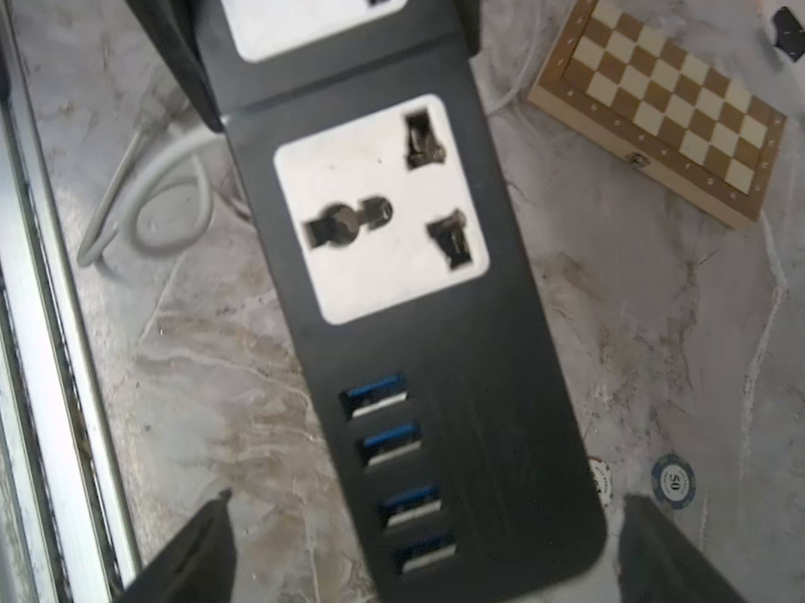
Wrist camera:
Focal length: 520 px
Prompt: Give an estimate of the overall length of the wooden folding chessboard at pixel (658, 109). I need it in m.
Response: 0.241

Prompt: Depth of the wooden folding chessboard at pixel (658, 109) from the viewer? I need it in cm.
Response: 49.5

